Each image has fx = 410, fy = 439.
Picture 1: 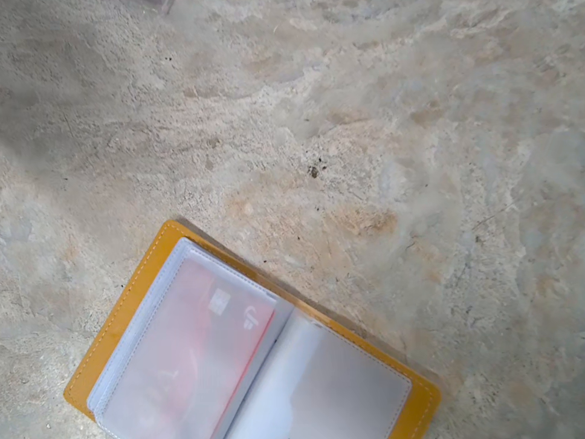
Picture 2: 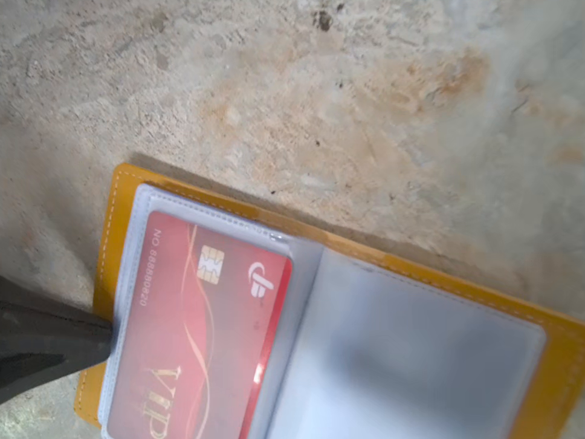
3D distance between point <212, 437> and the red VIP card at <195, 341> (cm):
3.2
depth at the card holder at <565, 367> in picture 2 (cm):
11.8
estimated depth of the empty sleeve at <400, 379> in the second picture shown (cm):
12.6
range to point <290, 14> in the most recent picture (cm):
13.7
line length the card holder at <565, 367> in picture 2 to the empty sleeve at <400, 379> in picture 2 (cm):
4.3
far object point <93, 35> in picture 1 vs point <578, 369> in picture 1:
point <93, 35> in picture 1
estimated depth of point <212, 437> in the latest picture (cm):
13.8
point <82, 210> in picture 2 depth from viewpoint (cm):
16.1
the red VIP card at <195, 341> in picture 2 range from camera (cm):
13.8
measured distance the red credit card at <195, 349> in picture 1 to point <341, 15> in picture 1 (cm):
19.8
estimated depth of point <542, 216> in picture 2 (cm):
12.3
